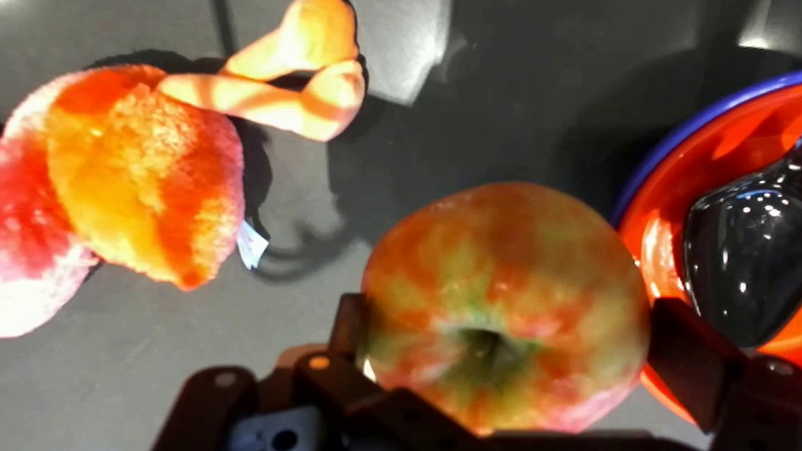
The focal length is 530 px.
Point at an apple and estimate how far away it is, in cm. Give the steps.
Location: (503, 290)
Edges: (368, 311), (648, 304)
Size in pixels = √((648 − 368)² + (311 − 304)²) = 280 px
Real size ≈ 7.6 cm
Distance from the camera = focal length × real size / size in pixels = 530 × 7.6 / 280 = 14.4 cm
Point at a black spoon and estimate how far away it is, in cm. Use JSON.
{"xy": [761, 232], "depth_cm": 19.8}
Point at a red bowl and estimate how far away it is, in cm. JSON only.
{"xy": [745, 139], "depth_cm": 19.9}
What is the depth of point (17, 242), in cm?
18.8
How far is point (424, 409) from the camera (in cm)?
9.3
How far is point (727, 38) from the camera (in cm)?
21.1
